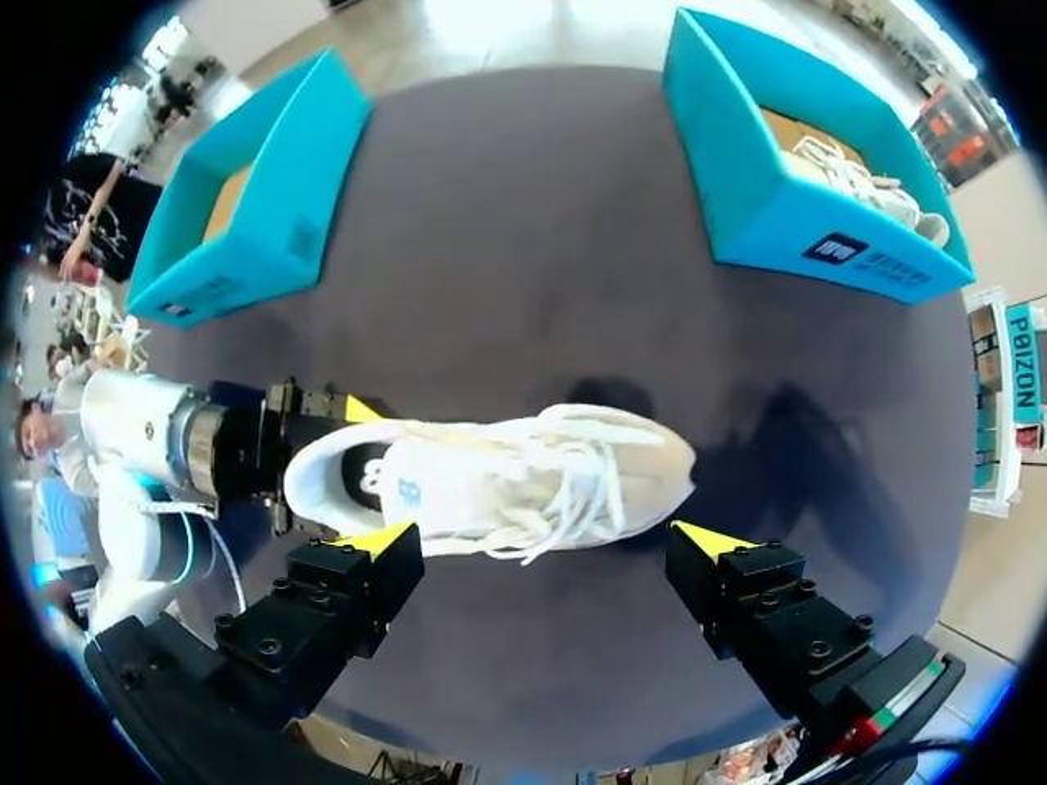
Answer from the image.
From the image, the width of the sneaker is estimated at 79 mm.
Along the camera's viewing axis, the sneaker is 194 mm out.
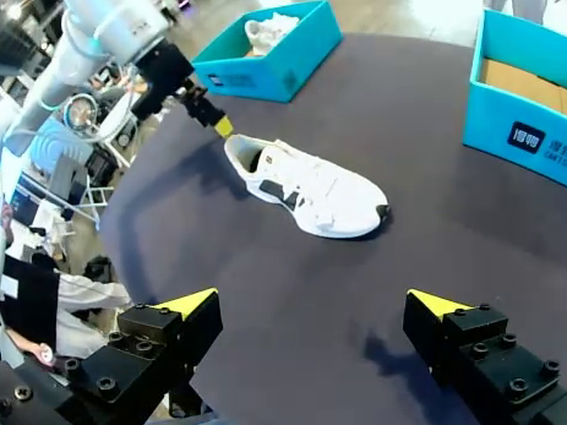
From the image, the width of the shoe is estimated at 98 mm.
Along the camera's viewing axis, the shoe is 381 mm out.
